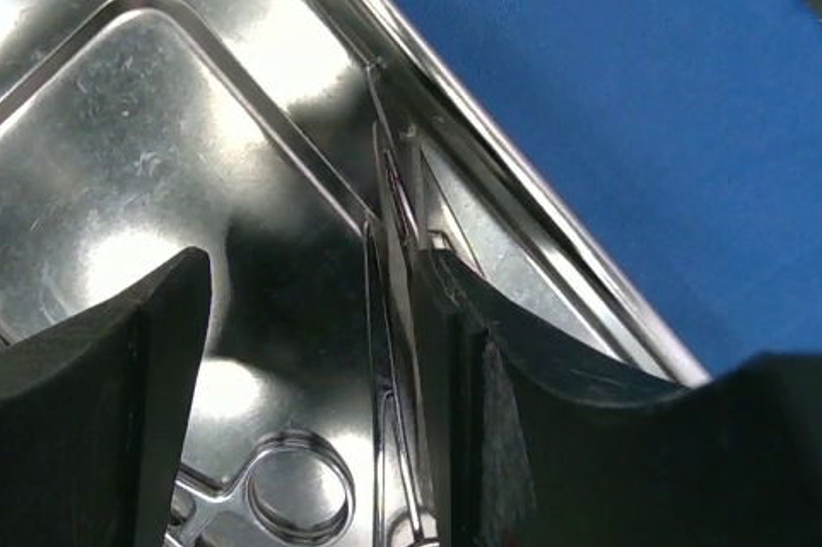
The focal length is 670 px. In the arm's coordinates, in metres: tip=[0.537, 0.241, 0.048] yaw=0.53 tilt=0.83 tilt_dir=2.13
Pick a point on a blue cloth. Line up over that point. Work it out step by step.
Blue cloth: at (715, 135)
Where the gripper would land: (314, 246)
Offset right in the image ≈ 0.100 m
Offset up in the image ≈ 0.028 m
Image right, in the arm's axes = (cos(yaw), sin(yaw)) = (cos(0.53), sin(0.53)) = (0.863, 0.506)
Image up, in the arm's axes = (-sin(yaw), cos(yaw)) = (-0.506, 0.863)
Move = offset right * image right + offset up * image up = 0.100 * (0.863, 0.506) + 0.028 * (-0.506, 0.863) = (0.072, 0.075) m
New position = tip + move = (0.537, 0.241) + (0.072, 0.075) = (0.609, 0.316) m
Distance to move = sqrt(0.072^2 + 0.075^2) = 0.104 m
Lined up before the move (within 0.02 m)? 0.104 >= 0.02, so no
